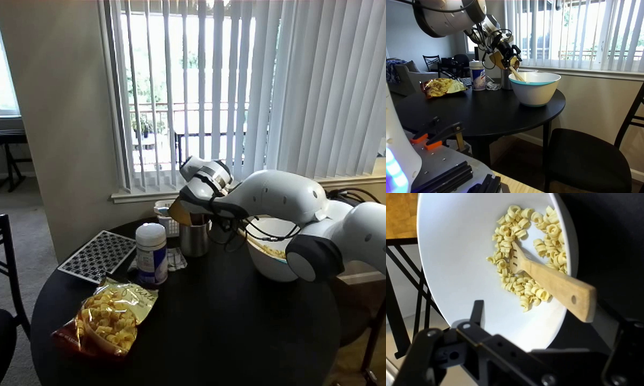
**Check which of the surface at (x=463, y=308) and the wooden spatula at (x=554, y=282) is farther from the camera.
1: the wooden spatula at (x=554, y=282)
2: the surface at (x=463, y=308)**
2: the surface at (x=463, y=308)

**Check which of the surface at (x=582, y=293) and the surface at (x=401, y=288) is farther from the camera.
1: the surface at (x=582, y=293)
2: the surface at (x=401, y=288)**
2: the surface at (x=401, y=288)

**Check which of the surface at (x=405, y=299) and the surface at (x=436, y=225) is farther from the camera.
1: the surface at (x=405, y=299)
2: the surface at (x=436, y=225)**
1: the surface at (x=405, y=299)

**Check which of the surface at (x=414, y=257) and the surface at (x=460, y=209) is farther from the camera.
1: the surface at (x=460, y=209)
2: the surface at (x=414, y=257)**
2: the surface at (x=414, y=257)

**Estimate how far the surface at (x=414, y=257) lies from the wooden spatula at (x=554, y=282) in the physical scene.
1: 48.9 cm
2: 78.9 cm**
2: 78.9 cm

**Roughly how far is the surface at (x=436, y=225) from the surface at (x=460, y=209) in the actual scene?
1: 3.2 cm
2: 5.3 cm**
2: 5.3 cm

